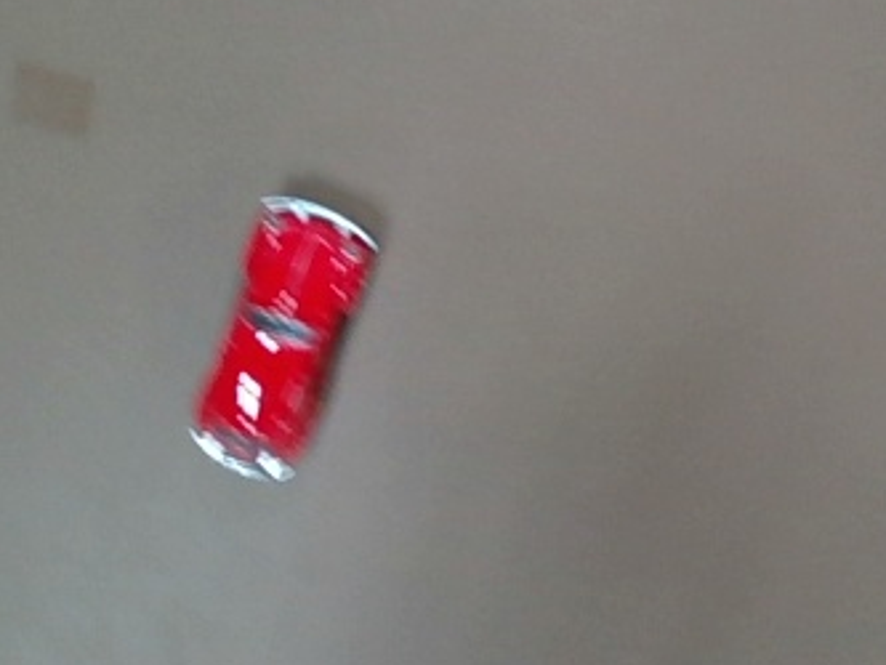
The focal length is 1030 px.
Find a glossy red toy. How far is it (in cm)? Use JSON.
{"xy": [312, 256], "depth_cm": 39.2}
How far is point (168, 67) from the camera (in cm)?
38.3
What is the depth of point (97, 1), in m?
0.373
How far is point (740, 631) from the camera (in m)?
0.478
